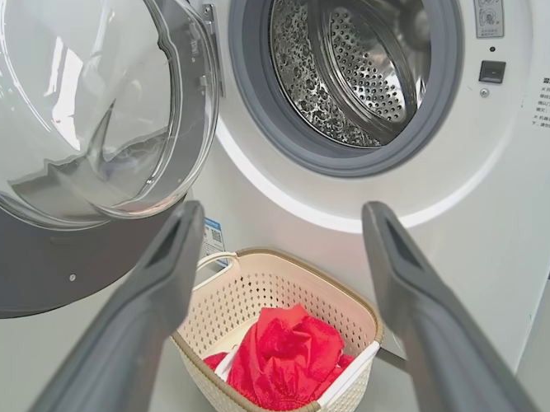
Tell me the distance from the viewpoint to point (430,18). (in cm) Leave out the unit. 38.1
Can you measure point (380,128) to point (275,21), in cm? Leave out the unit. 19.1
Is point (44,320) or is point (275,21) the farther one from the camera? point (44,320)
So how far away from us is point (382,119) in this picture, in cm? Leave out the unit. 47.3
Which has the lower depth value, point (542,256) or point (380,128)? point (542,256)
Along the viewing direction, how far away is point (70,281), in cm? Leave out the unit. 40.0
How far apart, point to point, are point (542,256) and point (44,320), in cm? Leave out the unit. 77.4
